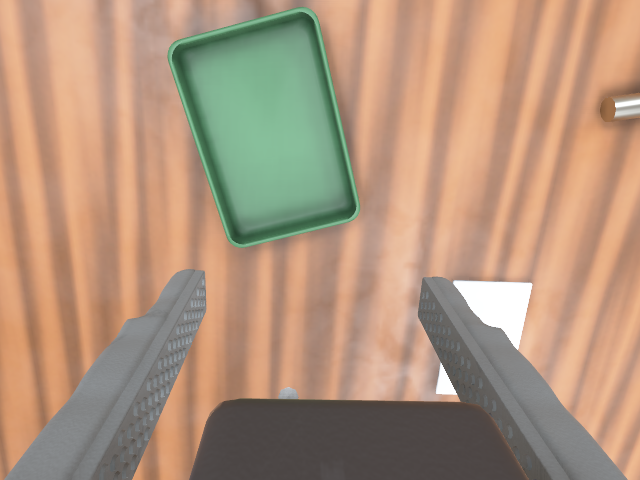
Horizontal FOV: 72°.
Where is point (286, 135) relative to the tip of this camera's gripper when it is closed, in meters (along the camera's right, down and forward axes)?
(-0.020, -0.089, 0.121)

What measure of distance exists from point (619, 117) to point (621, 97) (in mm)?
12

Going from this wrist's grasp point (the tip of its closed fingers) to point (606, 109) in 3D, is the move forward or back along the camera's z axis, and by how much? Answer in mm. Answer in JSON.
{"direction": "forward", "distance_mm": 118}

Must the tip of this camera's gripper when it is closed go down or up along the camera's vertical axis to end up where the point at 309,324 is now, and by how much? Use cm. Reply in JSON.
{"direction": "down", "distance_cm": 4.4}

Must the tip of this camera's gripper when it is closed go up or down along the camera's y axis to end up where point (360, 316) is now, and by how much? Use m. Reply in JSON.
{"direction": "down", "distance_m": 0.038}

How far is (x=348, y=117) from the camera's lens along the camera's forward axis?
0.289 m

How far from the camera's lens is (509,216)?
0.314 meters

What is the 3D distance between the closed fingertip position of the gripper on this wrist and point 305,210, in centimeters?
14.3

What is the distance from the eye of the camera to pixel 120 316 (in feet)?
1.080

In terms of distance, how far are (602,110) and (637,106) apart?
0.062 feet

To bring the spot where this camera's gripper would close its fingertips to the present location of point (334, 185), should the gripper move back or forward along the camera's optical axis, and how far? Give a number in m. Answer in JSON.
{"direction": "forward", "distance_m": 0.132}

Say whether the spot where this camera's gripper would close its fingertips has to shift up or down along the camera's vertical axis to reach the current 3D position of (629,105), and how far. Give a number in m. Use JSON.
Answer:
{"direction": "up", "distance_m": 0.105}

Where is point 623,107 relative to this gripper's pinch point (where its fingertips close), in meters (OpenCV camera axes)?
(0.192, -0.103, 0.109)

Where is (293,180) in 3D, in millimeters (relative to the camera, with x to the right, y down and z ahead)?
(-18, -40, 298)

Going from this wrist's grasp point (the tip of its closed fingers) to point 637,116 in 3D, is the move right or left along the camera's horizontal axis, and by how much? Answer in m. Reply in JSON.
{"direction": "right", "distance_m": 0.205}

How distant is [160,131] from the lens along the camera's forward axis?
288 mm

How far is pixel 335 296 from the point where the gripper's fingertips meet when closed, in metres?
0.164

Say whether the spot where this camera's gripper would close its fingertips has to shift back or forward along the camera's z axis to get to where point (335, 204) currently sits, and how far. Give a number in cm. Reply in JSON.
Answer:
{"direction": "forward", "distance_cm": 13.6}

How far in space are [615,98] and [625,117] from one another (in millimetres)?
14

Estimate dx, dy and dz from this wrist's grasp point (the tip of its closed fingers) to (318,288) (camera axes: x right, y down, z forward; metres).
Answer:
(0.001, 0.016, 0.159)
